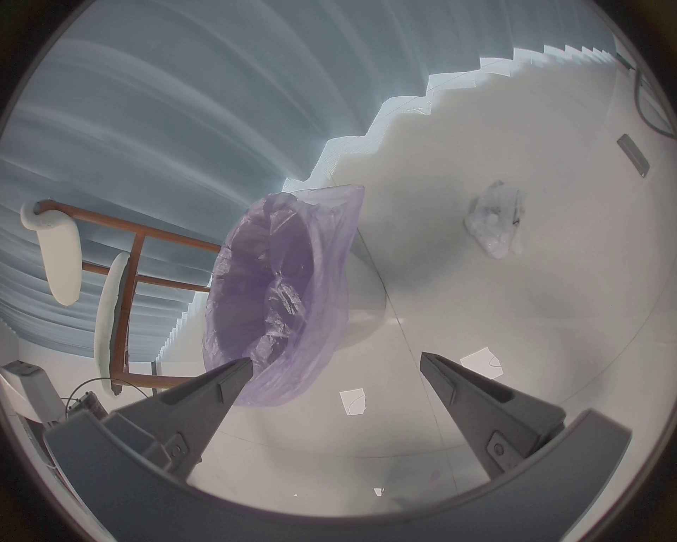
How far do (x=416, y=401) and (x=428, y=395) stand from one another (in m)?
0.025

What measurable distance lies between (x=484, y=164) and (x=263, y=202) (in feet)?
1.382

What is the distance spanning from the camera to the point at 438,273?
0.304 meters

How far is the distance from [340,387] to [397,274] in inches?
10.64

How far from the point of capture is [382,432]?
0.284 meters

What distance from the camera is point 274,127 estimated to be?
0.363 metres

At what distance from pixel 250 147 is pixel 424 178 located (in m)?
0.449

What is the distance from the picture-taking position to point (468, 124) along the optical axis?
0.993 ft

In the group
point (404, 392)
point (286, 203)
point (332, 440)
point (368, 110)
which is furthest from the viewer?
point (368, 110)

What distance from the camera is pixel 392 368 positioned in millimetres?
310

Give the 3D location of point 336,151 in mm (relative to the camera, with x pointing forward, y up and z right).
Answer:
(522, 387, -6)

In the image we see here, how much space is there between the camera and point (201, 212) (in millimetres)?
497

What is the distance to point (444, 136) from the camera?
33.5 centimetres

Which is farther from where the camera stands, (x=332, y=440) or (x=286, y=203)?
(x=332, y=440)

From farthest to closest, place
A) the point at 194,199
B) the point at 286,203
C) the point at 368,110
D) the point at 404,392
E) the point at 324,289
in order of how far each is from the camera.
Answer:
the point at 194,199
the point at 368,110
the point at 404,392
the point at 286,203
the point at 324,289

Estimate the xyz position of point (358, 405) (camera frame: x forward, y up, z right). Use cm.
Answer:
(32.6, -27.7, 4.3)

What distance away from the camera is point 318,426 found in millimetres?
361

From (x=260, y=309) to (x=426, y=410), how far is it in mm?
349

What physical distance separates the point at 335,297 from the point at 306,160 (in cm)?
48.4

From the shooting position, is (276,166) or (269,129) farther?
(276,166)

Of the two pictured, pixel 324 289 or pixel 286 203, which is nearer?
pixel 324 289

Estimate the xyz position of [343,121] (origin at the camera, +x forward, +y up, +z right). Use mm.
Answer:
(400, 399, 14)

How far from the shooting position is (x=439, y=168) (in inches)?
13.15
